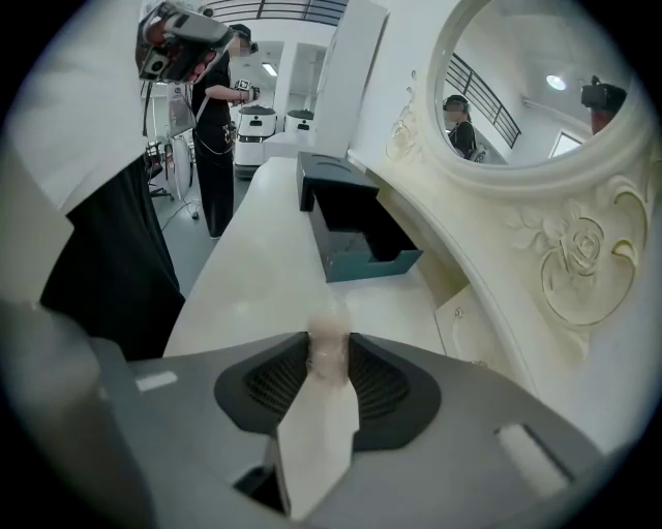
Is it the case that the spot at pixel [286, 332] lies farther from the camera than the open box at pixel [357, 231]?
No.

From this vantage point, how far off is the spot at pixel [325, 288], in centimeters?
20.5 centimeters.

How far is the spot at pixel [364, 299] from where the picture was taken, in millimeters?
207 millimeters.

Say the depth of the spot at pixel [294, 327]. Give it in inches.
6.4 inches.

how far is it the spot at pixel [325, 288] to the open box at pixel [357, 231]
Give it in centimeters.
16.1 centimeters.

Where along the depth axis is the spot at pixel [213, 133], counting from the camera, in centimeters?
65.3 centimeters.

